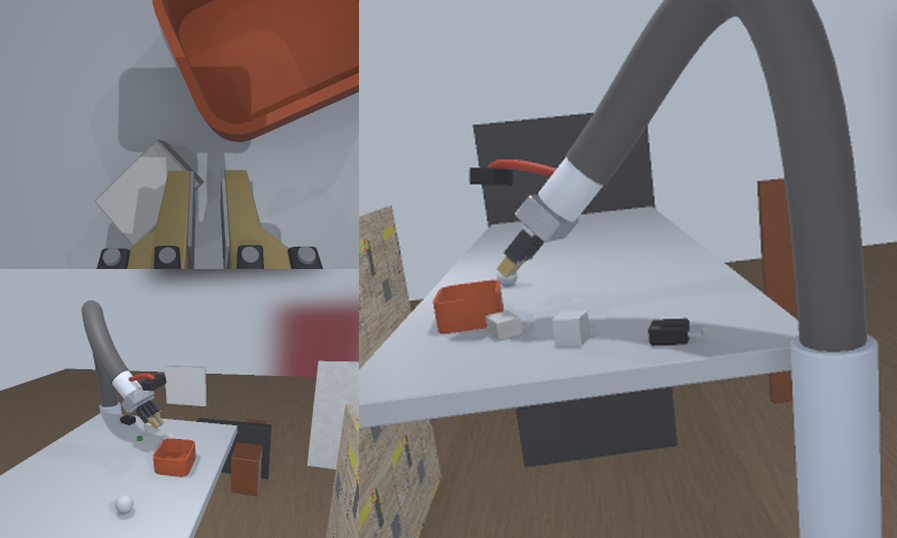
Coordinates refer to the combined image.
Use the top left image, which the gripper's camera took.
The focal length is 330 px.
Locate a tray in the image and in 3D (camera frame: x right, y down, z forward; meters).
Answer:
[287, 55], at (0.066, -0.049, 0.199)

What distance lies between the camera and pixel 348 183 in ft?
0.618

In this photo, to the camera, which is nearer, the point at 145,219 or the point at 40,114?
the point at 145,219

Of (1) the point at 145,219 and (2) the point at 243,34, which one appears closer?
(1) the point at 145,219

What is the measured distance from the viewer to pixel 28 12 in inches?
9.44

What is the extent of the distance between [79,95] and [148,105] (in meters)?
0.048

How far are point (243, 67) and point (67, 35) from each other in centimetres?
12.3

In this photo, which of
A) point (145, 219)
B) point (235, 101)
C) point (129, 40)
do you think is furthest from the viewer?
point (129, 40)

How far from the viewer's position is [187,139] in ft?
0.686

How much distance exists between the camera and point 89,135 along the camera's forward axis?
0.222 meters

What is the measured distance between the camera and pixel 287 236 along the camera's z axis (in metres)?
0.192

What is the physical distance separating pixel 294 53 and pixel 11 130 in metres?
0.193

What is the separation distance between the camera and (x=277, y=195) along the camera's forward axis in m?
0.195

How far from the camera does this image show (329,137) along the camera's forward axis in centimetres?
19.3

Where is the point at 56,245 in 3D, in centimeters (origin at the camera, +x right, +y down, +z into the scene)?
(-7.9, 7.1, 21.8)

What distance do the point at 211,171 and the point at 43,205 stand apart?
0.372ft

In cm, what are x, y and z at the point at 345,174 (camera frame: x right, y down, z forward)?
(9.8, 2.4, 18.9)

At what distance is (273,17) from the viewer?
203 mm

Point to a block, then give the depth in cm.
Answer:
(141,191), 18.4 cm
